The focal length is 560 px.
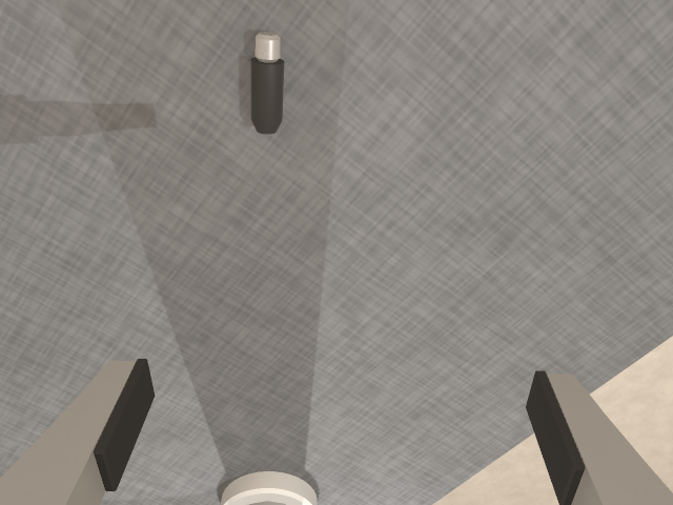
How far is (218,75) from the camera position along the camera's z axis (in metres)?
0.32

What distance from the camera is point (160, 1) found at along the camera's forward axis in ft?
0.98

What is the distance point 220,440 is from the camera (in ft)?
1.58

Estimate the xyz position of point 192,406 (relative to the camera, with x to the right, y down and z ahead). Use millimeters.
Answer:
(-118, 126, 459)

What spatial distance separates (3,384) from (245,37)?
0.33 meters

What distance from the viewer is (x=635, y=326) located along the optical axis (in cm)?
42.9

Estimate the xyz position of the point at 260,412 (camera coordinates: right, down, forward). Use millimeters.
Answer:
(-63, 133, 465)

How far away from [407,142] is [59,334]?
0.946 ft

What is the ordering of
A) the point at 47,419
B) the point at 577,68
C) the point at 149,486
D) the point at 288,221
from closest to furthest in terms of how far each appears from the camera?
the point at 577,68, the point at 288,221, the point at 47,419, the point at 149,486

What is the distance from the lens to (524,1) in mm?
304

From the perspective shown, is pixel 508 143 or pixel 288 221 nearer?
pixel 508 143

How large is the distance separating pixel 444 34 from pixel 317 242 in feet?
0.50

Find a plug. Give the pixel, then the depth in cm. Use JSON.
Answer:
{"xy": [266, 83], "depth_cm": 30.4}

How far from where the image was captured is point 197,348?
426 millimetres

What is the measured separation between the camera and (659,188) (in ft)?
1.20

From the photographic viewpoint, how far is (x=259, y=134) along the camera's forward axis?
13.31 inches

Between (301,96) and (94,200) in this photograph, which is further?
(94,200)

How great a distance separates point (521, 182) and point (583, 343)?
156 millimetres
